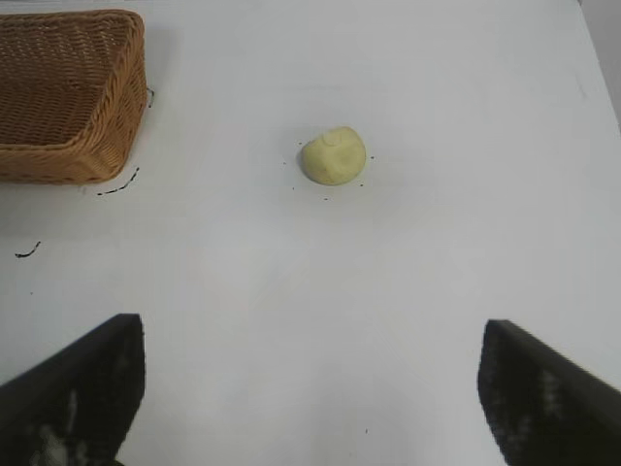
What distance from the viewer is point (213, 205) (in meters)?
0.488

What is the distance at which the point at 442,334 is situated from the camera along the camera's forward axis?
1.332ft

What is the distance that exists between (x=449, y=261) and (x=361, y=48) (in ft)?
0.969

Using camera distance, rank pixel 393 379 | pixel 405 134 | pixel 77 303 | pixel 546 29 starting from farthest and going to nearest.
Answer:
pixel 546 29
pixel 405 134
pixel 77 303
pixel 393 379

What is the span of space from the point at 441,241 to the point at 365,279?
0.079 meters

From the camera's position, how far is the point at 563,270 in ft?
1.406

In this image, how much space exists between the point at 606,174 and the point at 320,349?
32.0 cm

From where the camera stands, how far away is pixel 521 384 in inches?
4.03

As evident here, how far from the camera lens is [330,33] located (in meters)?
0.614

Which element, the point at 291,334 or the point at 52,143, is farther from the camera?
the point at 52,143

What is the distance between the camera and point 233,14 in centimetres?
64.7

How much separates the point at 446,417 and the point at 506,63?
1.302 ft

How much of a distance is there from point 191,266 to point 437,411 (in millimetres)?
240

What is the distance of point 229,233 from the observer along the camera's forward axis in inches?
18.49

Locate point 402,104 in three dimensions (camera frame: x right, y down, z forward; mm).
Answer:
(96, -128, 543)

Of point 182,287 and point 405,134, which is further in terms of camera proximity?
point 405,134

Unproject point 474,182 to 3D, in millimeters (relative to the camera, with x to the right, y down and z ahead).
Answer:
(156, -39, 483)

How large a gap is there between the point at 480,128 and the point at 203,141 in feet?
0.956

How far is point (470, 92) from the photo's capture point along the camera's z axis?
546 millimetres

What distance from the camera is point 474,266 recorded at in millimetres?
436

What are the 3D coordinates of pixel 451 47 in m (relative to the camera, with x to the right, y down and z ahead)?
(0.162, -0.205, 0.587)

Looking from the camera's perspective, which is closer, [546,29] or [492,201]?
[492,201]

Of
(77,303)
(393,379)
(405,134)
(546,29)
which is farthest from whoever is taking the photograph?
(546,29)
